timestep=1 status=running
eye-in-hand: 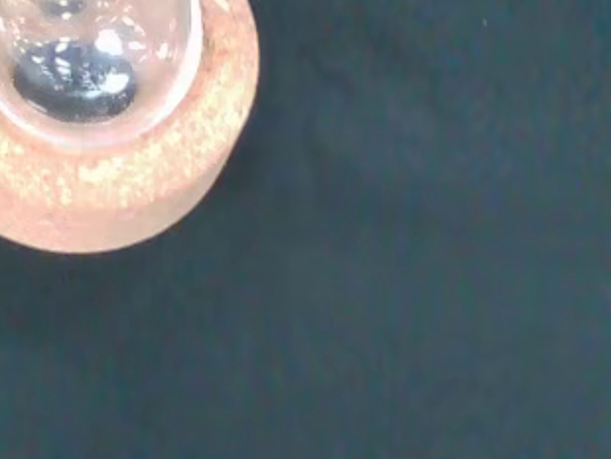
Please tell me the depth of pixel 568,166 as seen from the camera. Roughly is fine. 31 cm
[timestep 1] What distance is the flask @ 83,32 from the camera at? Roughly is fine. 24 cm
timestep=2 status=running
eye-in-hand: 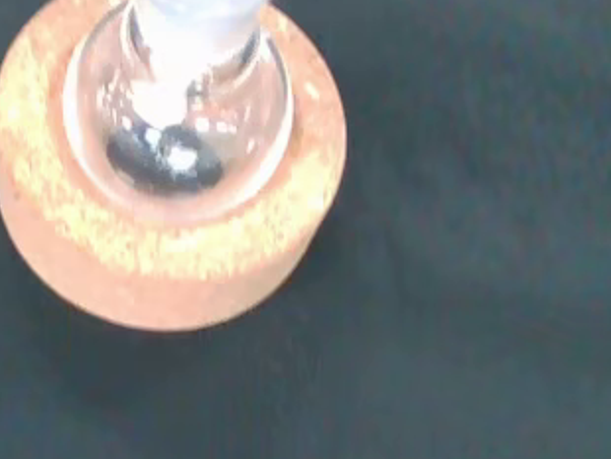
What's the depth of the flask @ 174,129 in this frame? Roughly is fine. 25 cm
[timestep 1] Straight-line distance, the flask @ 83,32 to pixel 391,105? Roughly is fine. 9 cm
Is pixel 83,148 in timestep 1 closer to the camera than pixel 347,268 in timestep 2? Yes
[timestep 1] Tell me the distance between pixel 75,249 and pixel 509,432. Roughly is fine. 11 cm
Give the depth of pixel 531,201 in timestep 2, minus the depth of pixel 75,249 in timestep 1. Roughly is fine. 4 cm
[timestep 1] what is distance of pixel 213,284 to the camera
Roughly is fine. 28 cm
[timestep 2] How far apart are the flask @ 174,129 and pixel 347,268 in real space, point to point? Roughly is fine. 7 cm
